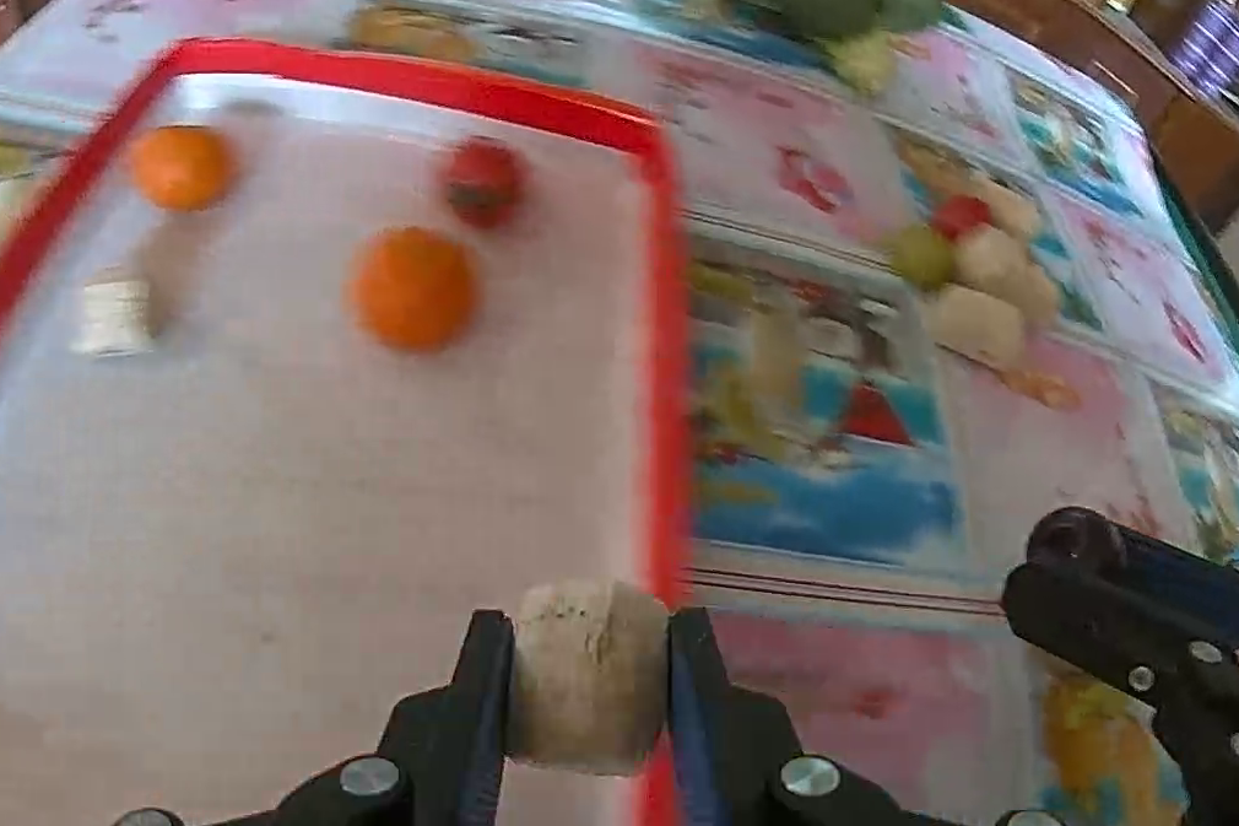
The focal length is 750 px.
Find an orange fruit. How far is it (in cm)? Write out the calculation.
Pixel: (414, 293)
Edge pixels: (351, 289), (476, 289)
Span in pixels = 476 - 351 = 125 px
Real span ≈ 3.5 cm
Distance from the camera = focal length · real span / span in pixels = 750 · 3.5 / 125 = 21.0 cm
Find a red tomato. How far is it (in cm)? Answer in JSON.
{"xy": [482, 171], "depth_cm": 22.7}
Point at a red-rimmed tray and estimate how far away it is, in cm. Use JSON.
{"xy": [19, 442], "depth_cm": 16.7}
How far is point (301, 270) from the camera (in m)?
0.222
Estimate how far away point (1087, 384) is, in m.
0.298
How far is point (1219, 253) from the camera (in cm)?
44.2
